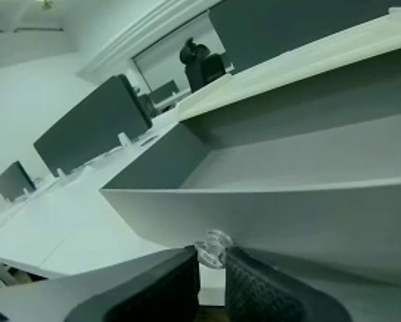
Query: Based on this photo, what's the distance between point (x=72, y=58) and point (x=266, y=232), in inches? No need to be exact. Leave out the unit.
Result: 194
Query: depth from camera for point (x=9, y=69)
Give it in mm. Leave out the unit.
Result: 2742
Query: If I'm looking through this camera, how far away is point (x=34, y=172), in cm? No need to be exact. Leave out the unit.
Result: 286
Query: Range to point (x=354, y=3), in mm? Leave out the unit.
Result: 399
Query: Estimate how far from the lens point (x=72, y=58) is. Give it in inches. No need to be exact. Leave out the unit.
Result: 150
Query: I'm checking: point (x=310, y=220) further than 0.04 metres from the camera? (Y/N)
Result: Y
